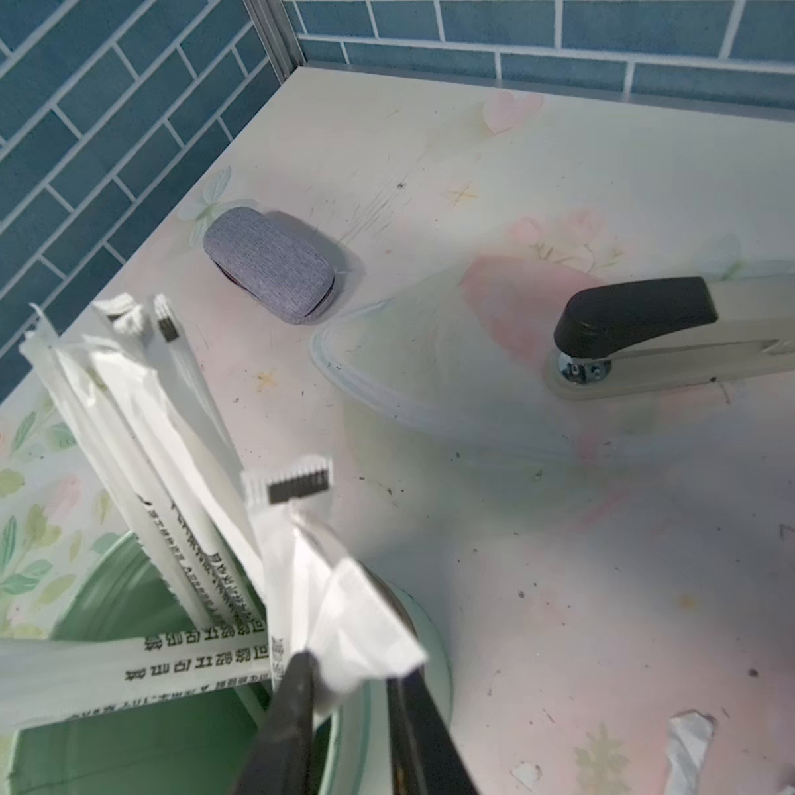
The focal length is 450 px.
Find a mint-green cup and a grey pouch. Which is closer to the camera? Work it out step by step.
Mint-green cup: pixel (91, 752), depth ~ 14.8 cm
Grey pouch: pixel (273, 263), depth ~ 37.2 cm
Comparison: 14.8 < 37.2
Closer to the camera: mint-green cup
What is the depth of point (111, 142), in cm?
51.4
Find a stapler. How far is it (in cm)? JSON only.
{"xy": [648, 335], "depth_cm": 22.2}
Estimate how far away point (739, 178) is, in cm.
29.1
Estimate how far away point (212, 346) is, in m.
0.41
